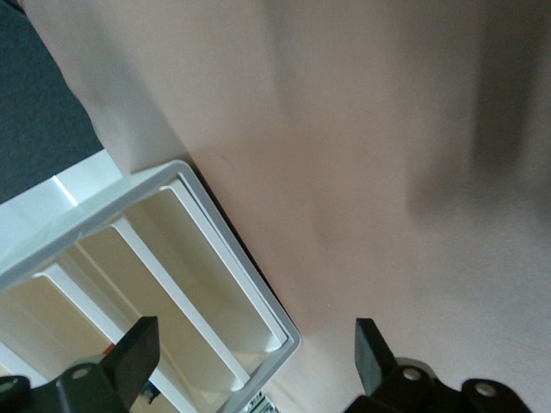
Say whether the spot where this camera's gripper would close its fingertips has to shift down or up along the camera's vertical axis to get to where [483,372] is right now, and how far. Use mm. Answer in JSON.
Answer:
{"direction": "down", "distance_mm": 31}

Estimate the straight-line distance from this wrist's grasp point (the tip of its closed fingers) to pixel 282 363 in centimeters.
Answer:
29.5

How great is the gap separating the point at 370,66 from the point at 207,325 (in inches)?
12.74

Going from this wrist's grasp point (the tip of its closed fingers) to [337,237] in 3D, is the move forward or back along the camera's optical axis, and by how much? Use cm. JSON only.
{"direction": "forward", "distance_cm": 6.0}

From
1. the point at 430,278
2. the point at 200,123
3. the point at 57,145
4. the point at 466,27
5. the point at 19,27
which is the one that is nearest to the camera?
the point at 466,27

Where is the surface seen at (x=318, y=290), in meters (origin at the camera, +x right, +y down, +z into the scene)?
(0.036, 0.073, 0.305)

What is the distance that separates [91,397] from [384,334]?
0.218 metres

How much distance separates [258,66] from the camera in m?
0.178

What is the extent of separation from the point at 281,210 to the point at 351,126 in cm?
12.0

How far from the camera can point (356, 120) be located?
0.150 metres

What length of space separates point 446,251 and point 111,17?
318 millimetres

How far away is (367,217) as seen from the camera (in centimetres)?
18.7

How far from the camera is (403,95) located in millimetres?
126

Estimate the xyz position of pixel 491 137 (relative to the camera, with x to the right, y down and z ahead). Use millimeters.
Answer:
(72, -25, 111)

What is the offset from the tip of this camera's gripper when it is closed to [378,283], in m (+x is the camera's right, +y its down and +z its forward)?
(0.076, -0.014, 0.055)

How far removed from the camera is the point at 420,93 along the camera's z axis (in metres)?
0.120

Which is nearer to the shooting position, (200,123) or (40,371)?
(200,123)

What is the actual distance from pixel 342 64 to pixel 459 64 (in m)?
0.047

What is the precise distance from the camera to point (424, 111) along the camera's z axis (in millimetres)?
124

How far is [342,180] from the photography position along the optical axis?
184 mm

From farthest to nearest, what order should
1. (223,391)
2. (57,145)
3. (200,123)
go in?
1. (57,145)
2. (223,391)
3. (200,123)

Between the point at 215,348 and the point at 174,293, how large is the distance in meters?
0.087

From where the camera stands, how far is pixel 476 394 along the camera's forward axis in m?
0.094

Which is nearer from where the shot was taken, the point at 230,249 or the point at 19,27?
the point at 230,249

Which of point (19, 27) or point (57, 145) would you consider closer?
point (19, 27)

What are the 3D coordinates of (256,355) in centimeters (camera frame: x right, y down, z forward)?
(-2.8, 19.4, 44.2)

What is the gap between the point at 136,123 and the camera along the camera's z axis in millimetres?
424
